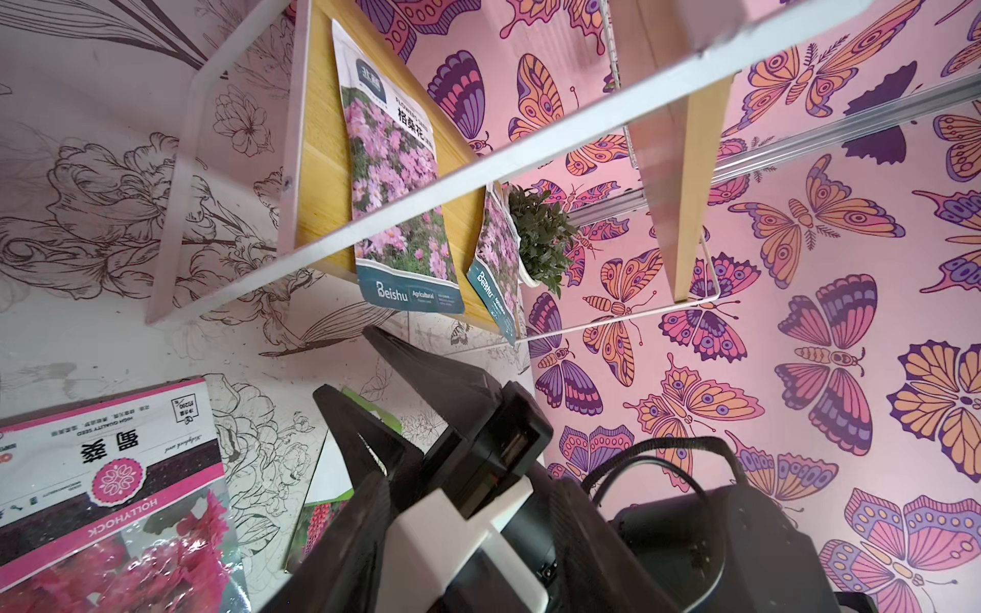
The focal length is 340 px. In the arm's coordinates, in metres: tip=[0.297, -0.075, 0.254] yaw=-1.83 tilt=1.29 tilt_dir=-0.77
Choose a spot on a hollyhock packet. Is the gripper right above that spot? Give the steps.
Hollyhock packet: at (117, 531)
Where the gripper would land: (425, 496)
Gap right in the image ≈ 0.007 m, after correcting for the viewing angle (in raw pixels, the point is left of the landing spot)
Gap up in the image ≈ -0.013 m
Image right, in the arm's axes = (cos(yaw), sin(yaw)) = (cos(-1.83), sin(-1.83)) = (-0.256, -0.967)
Image up, in the arm's axes = (-sin(yaw), cos(yaw)) = (0.967, -0.256)
Move = gap right × image right + gap up × image up = 0.007 × (-0.256, -0.967) + (-0.013) × (0.967, -0.256) = (-0.014, -0.003) m
New position = tip + move = (0.297, -0.075) + (-0.014, -0.003) = (0.283, -0.078) m
Length of the move = √((-0.014)² + (-0.003)²) = 0.014 m
Lined up (within 0.02 m)? 0.014 < 0.02, so yes
